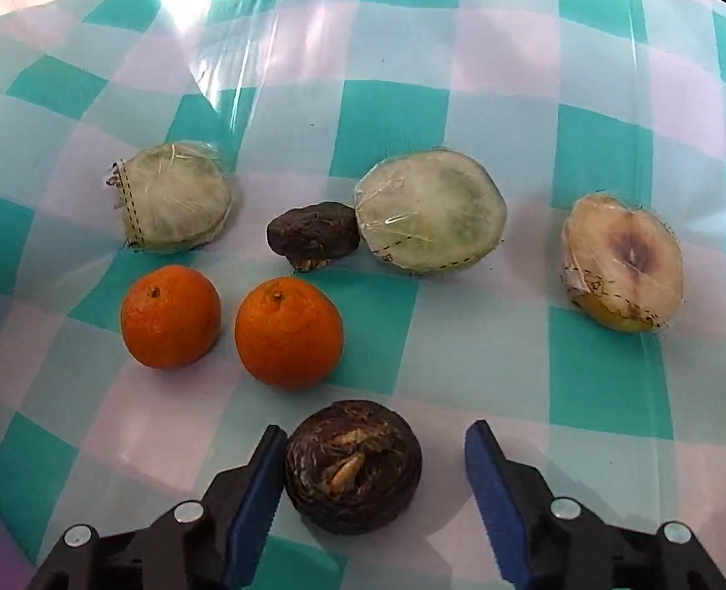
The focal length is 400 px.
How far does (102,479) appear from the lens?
4.50 inches

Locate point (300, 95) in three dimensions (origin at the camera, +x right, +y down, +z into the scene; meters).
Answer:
(-0.036, -0.113, 0.205)

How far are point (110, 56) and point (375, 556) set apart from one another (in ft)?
1.054

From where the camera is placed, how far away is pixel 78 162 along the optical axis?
0.170 metres

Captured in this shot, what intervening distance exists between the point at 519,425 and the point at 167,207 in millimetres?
179

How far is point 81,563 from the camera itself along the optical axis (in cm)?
4.9

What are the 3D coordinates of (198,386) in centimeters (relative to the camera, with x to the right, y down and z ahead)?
(-6.3, 3.4, 14.2)

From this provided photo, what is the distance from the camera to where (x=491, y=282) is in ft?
0.558

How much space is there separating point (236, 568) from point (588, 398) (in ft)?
0.423

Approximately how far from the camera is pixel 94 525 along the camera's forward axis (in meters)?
0.102

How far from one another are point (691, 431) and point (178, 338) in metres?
0.202

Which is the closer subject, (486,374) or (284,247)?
(486,374)

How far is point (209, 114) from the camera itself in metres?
0.219

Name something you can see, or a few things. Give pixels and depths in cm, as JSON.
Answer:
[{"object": "brown core", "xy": [642, 251], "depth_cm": 13.8}, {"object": "smaller dark shrivelled fruit", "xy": [313, 235], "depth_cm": 16.0}, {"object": "worktop", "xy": [608, 364], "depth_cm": 13.8}, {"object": "dark round fruit", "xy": [352, 466], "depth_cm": 9.5}]

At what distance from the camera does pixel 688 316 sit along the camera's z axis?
0.490 feet

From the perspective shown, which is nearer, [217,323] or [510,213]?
[217,323]

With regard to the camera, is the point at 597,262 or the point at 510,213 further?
the point at 510,213

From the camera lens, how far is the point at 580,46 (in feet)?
0.533
